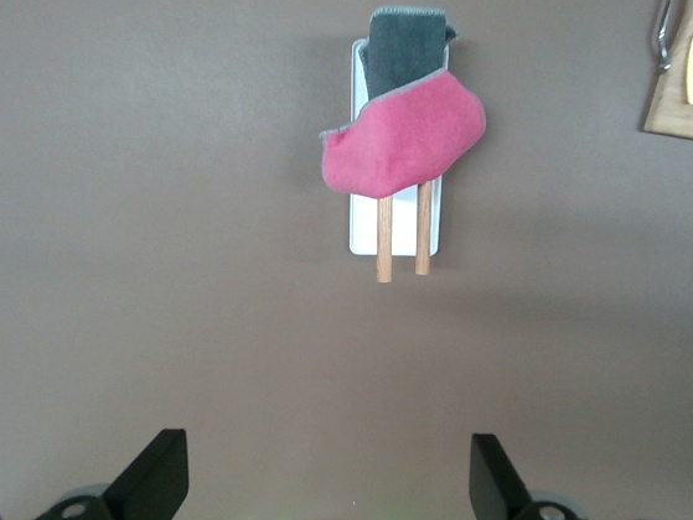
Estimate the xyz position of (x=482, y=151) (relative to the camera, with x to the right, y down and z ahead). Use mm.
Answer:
(159, -126, 559)

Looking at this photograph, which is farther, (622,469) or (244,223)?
(622,469)

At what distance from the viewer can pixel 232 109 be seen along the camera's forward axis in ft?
1.86

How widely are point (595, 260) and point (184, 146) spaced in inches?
20.27

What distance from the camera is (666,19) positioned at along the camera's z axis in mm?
513

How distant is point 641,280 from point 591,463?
10.33 inches

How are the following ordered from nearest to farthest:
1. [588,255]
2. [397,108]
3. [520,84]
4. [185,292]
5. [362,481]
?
[397,108] → [520,84] → [588,255] → [185,292] → [362,481]

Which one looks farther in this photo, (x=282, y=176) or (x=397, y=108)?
(x=282, y=176)

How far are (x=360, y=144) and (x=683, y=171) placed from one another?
1.282ft

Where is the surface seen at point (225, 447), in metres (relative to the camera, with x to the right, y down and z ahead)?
(-0.170, 0.263, 0.664)

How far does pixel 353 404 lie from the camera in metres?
0.64

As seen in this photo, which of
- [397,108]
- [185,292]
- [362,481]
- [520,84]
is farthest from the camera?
[362,481]

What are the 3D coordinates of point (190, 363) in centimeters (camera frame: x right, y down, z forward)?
(-20.8, 13.8, 63.9)

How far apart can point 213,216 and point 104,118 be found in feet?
0.55

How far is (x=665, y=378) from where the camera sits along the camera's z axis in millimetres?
602

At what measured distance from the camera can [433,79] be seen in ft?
1.45

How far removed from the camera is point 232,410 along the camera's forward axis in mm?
651

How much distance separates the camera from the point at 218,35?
550mm

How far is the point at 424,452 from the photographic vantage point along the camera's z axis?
64.6cm

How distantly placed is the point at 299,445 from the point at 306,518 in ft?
0.40

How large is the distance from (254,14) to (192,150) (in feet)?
0.55

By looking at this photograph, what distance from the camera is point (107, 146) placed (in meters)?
0.58

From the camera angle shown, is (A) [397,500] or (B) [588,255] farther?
(A) [397,500]
